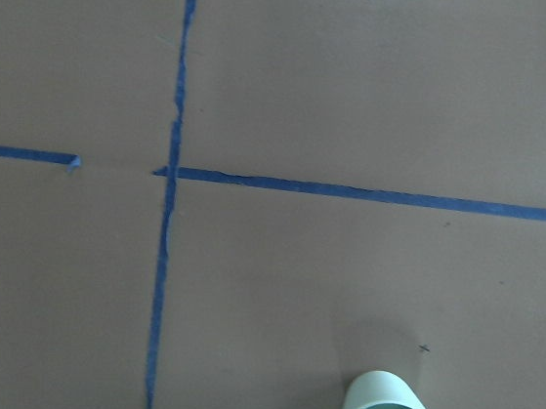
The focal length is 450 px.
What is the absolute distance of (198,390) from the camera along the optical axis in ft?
1.337

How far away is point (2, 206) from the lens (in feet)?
1.420

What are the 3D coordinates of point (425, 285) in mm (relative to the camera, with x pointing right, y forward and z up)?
(129, 379, -68)

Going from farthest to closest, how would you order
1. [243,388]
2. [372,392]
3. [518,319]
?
[243,388] → [518,319] → [372,392]

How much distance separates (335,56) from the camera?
38.8 centimetres

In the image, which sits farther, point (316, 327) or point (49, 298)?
point (49, 298)

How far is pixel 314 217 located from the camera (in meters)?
0.391

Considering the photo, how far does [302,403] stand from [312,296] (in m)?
0.094

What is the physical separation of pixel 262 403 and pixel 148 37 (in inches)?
13.50

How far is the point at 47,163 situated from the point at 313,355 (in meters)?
0.300

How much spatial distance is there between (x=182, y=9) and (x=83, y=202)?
198 millimetres

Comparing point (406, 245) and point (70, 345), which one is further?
point (70, 345)

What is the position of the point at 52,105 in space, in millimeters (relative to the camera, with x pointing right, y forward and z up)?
(-205, 425, 92)

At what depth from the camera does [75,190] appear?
1.385 feet

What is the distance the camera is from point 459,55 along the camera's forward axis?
37.3cm

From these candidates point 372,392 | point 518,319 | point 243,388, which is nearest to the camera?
point 372,392

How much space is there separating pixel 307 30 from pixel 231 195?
159 millimetres

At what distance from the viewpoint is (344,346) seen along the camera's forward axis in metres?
0.389

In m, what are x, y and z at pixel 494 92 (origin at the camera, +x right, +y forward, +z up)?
(0.184, 0.370, 0.093)

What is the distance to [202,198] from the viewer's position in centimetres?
40.5

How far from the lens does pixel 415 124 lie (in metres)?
0.379

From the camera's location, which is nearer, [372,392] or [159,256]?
[372,392]

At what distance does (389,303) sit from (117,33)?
0.342m
